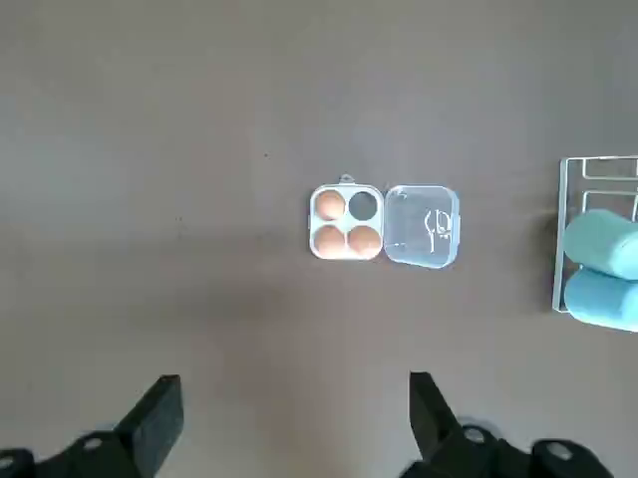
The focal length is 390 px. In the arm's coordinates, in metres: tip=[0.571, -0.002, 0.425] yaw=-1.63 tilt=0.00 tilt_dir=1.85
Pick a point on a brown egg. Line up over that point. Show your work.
Brown egg: pixel (364, 239)
Where the gripper would land: (315, 248)
Error right in the picture ≈ 0.066 m
Error up in the picture ≈ 0.013 m
Picture right, in the arm's axes = (cos(yaw), sin(yaw)) = (cos(-1.63), sin(-1.63)) = (-0.059, -0.998)
Picture up, in the arm's axes = (-sin(yaw), cos(yaw)) = (0.998, -0.059)
Move = error right × picture right + error up × picture up = 0.066 × (-0.059, -0.998) + 0.013 × (0.998, -0.059) = (0.009, -0.067) m
New position = tip + move = (0.571, -0.002) + (0.009, -0.067) = (0.580, -0.069) m
Length of the move = √(0.009² + (-0.067)²) = 0.068 m
Lined up already (within 0.02 m)? 0.068 ≥ 0.02, so no
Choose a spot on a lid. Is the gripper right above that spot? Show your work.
Lid: pixel (422, 219)
Where the gripper would land: (315, 248)
Error right in the picture ≈ 0.143 m
Error up in the picture ≈ 0.040 m
Picture right, in the arm's axes = (cos(yaw), sin(yaw)) = (cos(-1.63), sin(-1.63)) = (-0.059, -0.998)
Picture up, in the arm's axes = (-sin(yaw), cos(yaw)) = (0.998, -0.059)
Move = error right × picture right + error up × picture up = 0.143 × (-0.059, -0.998) + 0.040 × (0.998, -0.059) = (0.031, -0.145) m
New position = tip + move = (0.571, -0.002) + (0.031, -0.145) = (0.602, -0.147) m
Length of the move = √(0.031² + (-0.145)²) = 0.148 m
Lined up (within 0.02 m)? 0.148 ≥ 0.02, so no
